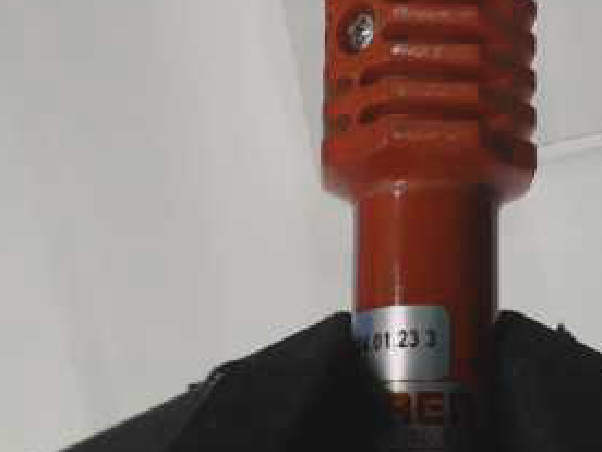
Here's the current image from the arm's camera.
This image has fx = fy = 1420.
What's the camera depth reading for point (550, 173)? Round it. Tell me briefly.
Point (550, 173) has a depth from the camera of 10 inches.

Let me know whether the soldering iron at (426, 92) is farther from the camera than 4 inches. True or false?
True.

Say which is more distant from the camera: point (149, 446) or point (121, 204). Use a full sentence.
Of point (149, 446) and point (121, 204), the one farther from the camera is point (121, 204).

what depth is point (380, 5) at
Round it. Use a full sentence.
From where the picture was taken, point (380, 5) is about 6 inches away.

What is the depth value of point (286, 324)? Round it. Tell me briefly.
In camera coordinates, point (286, 324) has a depth of 10 inches.

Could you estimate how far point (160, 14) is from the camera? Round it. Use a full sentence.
As far as I can tell, point (160, 14) is 11 inches from the camera.

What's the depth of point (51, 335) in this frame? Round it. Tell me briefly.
The image puts point (51, 335) at a depth of 10 inches.

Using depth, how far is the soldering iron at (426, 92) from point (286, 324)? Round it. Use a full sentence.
Point (286, 324) lies at a distance from the soldering iron at (426, 92) of about 5 inches.

